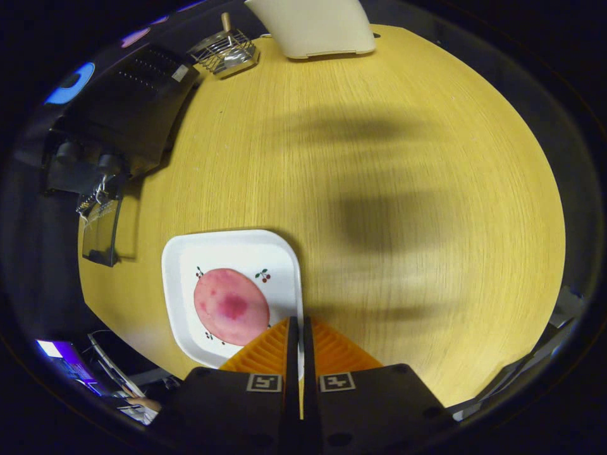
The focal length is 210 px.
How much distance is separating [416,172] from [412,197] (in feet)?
0.077

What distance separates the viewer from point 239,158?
7.14 inches

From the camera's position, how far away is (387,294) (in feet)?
0.436

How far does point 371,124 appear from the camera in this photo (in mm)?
146

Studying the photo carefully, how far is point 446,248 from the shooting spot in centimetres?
12.3

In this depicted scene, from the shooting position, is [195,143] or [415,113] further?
[195,143]

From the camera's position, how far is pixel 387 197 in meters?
0.139

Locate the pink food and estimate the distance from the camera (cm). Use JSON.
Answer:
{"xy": [230, 306], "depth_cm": 16.0}

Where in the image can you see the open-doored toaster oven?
[126,119]

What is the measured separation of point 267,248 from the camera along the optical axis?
15.9 centimetres

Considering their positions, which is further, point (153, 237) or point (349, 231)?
point (153, 237)

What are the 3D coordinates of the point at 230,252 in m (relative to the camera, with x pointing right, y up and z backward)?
(-0.063, -0.024, -0.170)

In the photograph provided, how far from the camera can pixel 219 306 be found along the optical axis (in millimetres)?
164

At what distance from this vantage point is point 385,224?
0.452 feet

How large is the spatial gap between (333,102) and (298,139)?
0.185ft

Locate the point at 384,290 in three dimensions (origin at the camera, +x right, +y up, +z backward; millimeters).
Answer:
(58, -51, -134)

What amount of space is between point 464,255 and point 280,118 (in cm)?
20.7

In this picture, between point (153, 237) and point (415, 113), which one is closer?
point (415, 113)

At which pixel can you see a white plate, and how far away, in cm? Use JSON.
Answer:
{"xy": [180, 259], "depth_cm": 18.9}

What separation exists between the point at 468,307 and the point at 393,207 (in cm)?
11.1
